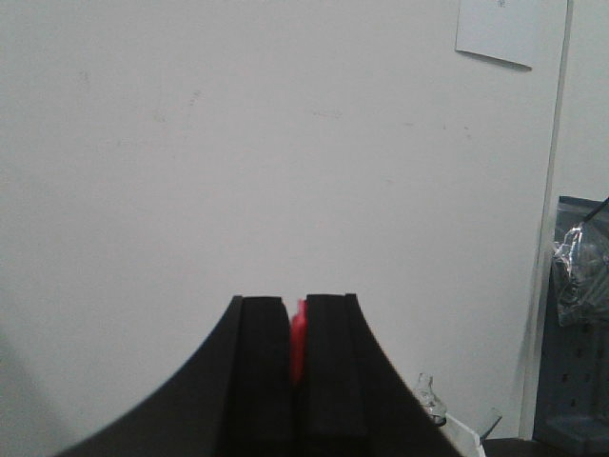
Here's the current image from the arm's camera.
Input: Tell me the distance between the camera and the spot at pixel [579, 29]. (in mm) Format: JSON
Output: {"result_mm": 1034}
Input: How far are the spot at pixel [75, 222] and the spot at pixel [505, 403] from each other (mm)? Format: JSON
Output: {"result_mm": 942}
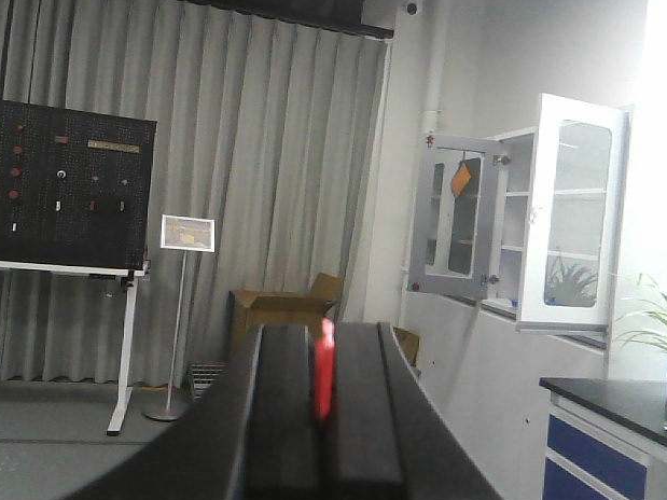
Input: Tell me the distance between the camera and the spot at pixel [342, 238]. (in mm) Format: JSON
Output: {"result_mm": 3629}
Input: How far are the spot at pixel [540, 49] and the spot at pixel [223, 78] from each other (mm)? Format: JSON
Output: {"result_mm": 1927}
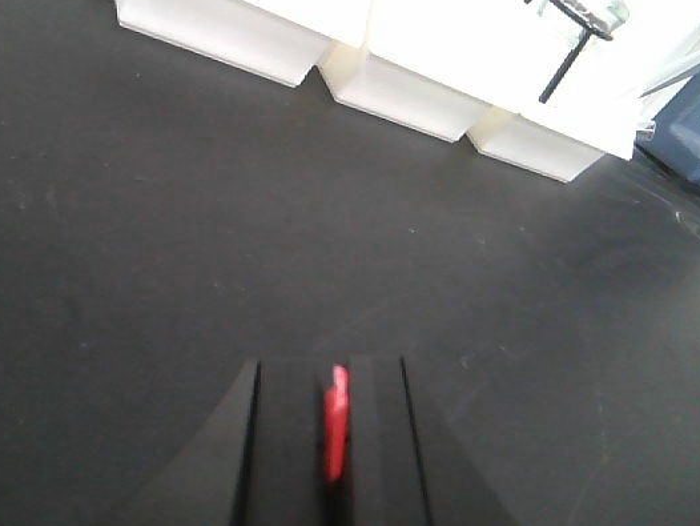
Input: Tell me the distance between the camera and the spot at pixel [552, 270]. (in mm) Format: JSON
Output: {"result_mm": 482}
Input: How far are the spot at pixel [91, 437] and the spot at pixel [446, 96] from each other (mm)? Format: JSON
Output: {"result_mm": 370}
